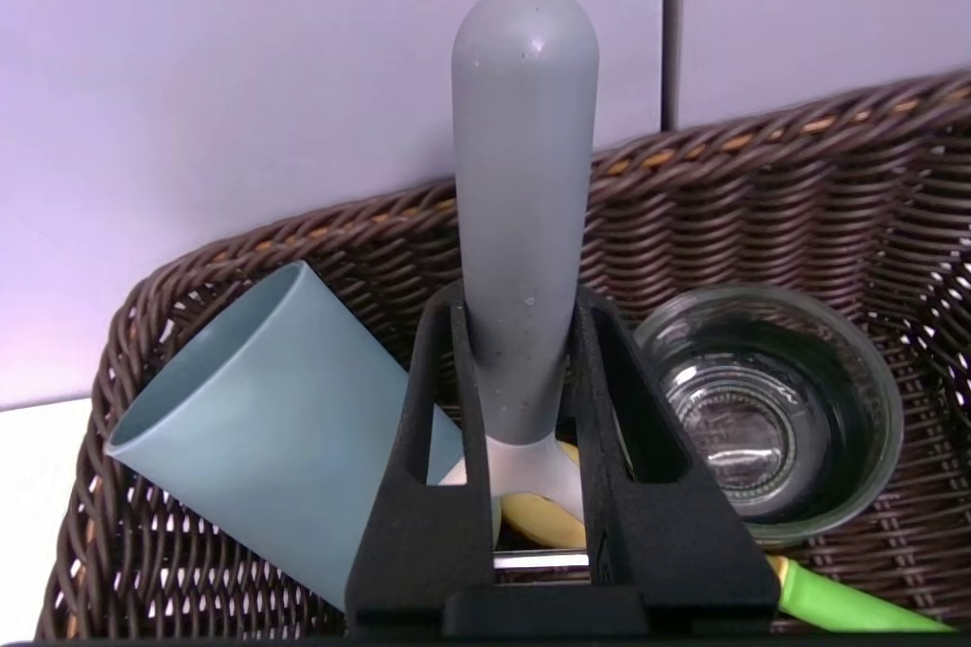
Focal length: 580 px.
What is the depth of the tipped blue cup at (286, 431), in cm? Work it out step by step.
Real span ≈ 6.5 cm
Edge pixels: (221, 529), (359, 323)
Span in pixels = √((359 − 221)² + (529 − 323)²) = 248 px
Depth = focal length × real span / span in pixels = 580 × 6.5 / 248 = 15.2 cm
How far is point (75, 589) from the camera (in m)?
0.15
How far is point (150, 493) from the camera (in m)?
0.17
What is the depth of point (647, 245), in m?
0.18
